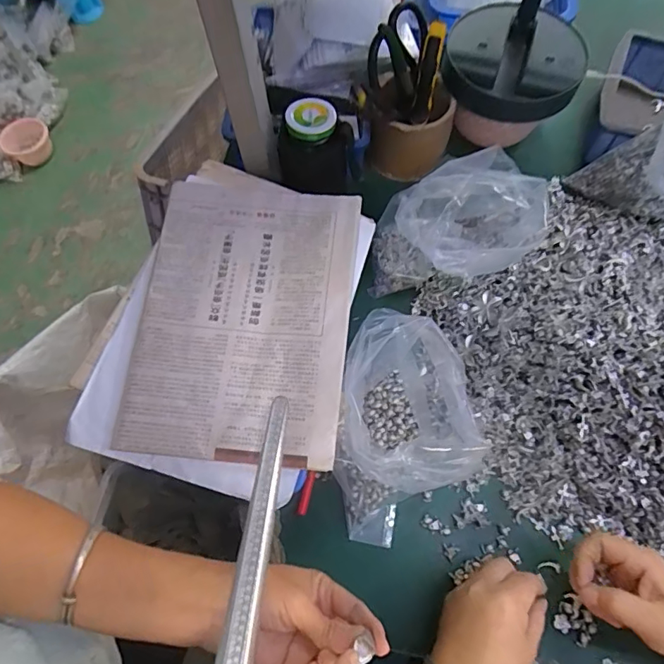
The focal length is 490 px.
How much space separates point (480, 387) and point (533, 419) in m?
0.058

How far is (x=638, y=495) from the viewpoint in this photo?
45.2 centimetres

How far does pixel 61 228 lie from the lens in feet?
5.088

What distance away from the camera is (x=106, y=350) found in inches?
18.24

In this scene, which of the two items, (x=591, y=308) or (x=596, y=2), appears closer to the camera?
(x=591, y=308)

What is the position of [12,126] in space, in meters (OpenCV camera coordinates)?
(-1.076, -0.692, 1.647)

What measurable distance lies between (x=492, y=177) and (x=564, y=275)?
0.408ft

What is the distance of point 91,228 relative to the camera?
5.027ft

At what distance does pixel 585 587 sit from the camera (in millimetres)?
396

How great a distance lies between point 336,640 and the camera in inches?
12.49

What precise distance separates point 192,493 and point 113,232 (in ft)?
4.200

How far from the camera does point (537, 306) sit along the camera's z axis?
48.3 centimetres

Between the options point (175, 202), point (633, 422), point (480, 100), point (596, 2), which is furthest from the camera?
point (596, 2)

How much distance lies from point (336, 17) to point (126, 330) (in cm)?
43.2

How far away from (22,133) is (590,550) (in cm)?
195.6

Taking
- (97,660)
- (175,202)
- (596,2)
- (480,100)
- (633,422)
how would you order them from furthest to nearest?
(596,2) > (480,100) > (175,202) > (633,422) > (97,660)

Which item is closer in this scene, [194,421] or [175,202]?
[194,421]

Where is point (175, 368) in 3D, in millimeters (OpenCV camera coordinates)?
(-145, 34, 452)

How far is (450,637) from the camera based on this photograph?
0.386m

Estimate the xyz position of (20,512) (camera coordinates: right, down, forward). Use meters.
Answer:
(-0.200, 0.116, 0.314)

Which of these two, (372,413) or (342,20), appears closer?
(372,413)

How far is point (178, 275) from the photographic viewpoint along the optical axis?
1.592 feet

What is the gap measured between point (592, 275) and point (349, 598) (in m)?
0.371
